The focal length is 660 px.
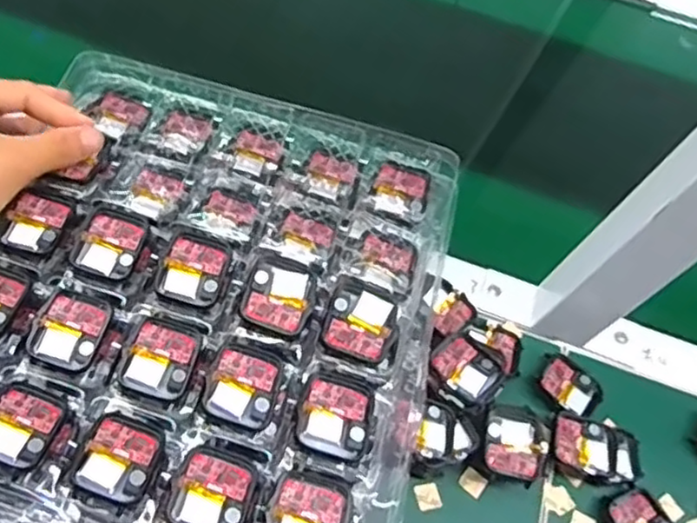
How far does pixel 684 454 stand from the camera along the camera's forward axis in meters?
0.504

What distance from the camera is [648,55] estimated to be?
802 mm

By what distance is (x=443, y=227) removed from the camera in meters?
0.429

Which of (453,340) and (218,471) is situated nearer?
(218,471)

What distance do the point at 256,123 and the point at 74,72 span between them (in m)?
0.132

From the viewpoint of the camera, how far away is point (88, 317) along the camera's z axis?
34.0 centimetres

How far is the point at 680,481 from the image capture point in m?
0.493

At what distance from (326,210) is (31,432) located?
0.702ft

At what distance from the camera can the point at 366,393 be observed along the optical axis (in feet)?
1.159

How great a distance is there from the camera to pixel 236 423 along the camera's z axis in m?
0.331

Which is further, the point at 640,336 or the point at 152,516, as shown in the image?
the point at 640,336

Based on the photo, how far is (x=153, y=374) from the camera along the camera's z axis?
33.2 centimetres

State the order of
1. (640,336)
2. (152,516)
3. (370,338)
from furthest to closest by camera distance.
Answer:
(640,336) → (370,338) → (152,516)

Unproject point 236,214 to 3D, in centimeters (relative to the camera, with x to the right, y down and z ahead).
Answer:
(-7.1, -2.8, 40.2)

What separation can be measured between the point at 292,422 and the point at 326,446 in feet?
0.068

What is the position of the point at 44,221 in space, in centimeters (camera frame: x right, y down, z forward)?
(-17.8, -2.3, 36.2)

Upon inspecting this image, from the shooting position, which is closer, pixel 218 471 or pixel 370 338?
pixel 218 471

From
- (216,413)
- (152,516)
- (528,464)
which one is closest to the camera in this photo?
(152,516)

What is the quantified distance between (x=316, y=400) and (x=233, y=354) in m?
0.049

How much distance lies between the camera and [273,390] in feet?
1.126

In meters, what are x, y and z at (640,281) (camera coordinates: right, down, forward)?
(0.178, 0.014, 0.460)

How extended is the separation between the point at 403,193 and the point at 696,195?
6.14 inches

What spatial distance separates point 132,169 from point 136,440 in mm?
174
